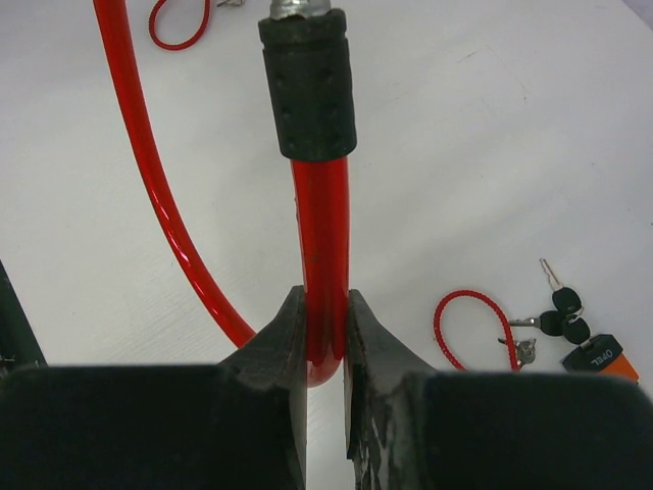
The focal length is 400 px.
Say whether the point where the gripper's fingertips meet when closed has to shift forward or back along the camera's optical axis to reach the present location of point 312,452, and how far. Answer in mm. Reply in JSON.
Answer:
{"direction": "forward", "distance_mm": 173}

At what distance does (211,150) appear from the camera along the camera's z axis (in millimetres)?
392

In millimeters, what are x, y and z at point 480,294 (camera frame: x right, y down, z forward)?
(133, 40, 354)

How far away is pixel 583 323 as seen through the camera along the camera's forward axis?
336 mm

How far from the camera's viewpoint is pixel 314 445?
32.4 cm

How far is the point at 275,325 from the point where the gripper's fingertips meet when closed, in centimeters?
4.6

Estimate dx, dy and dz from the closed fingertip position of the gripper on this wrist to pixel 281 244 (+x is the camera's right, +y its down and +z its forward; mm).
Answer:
(-44, -23, 219)

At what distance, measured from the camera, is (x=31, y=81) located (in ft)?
1.348

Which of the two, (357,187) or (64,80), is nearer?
(357,187)

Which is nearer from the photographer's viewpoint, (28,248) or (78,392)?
(78,392)

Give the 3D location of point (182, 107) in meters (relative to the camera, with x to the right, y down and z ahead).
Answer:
(-0.150, -0.144, 0.404)

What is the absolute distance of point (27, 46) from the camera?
42.2 cm

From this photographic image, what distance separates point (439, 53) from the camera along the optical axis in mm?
424

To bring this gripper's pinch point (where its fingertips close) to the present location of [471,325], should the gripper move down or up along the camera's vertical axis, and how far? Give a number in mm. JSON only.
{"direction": "down", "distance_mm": 48}

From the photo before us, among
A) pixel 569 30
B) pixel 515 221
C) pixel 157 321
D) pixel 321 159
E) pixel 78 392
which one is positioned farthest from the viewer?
pixel 569 30

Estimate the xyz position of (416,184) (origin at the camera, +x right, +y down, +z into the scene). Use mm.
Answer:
(83, -63, 385)

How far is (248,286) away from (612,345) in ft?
1.020

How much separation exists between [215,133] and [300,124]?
35.1 cm

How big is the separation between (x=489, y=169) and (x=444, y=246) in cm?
9.3

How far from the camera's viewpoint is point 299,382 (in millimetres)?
89

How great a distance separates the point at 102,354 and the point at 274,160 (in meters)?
0.233

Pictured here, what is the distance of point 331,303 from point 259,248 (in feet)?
0.857

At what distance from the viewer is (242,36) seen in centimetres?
42.6

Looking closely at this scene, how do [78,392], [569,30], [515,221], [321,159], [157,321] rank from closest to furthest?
[78,392] → [321,159] → [157,321] → [515,221] → [569,30]

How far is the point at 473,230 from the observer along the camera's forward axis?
0.373 metres

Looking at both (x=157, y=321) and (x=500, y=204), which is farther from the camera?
(x=500, y=204)

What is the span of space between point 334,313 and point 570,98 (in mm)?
425
